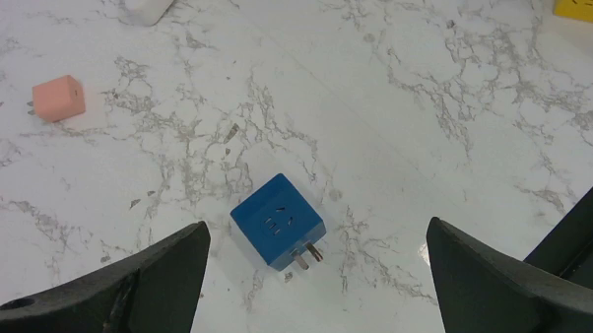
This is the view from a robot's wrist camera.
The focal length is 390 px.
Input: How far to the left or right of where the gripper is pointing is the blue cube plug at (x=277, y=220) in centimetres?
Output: left: 3.5 cm
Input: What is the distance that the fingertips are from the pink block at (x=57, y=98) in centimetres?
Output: 41.6 cm
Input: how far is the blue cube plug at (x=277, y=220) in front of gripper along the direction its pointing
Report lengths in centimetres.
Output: 10.4 cm
